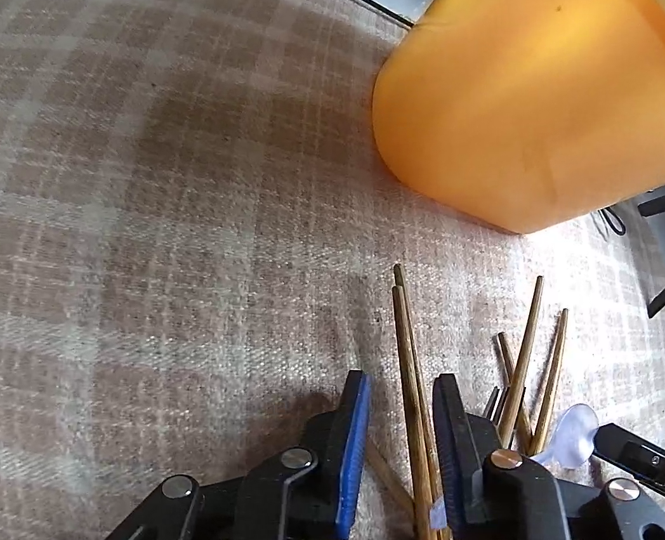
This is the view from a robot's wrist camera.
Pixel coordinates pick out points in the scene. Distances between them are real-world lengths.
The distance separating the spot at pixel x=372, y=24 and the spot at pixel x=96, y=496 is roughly 26 cm.
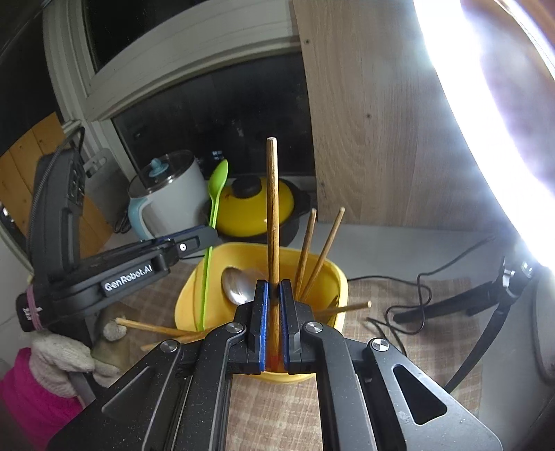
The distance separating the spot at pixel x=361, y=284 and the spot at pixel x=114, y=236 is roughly 67 cm.
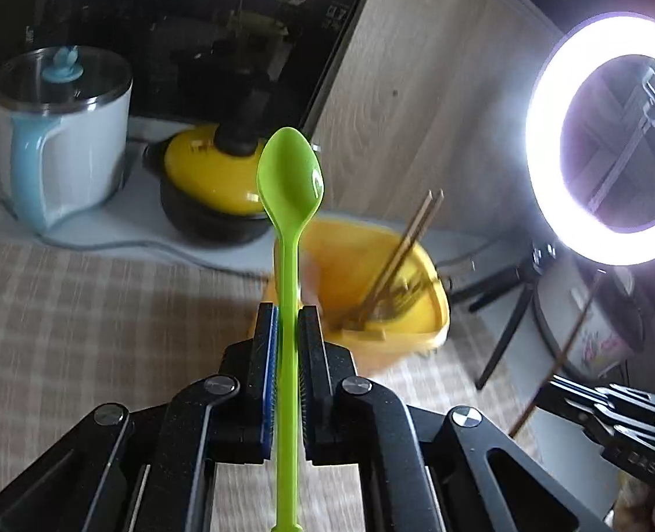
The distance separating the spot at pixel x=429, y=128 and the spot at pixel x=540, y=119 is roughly 24 cm.
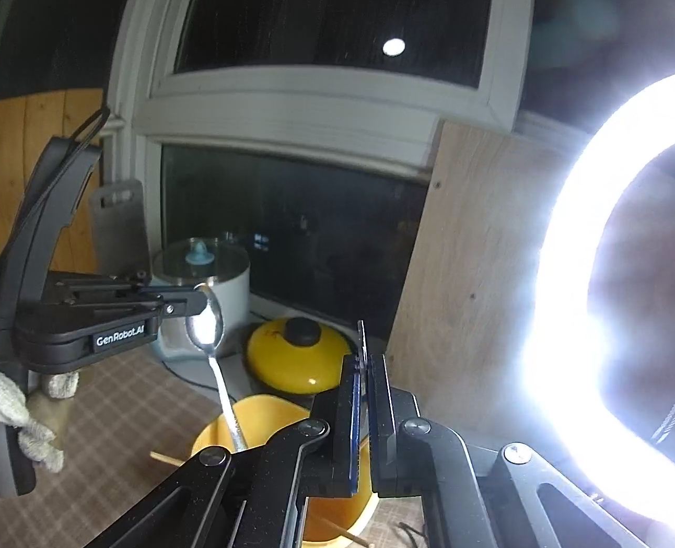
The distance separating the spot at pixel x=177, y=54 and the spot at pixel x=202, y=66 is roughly 9 cm.
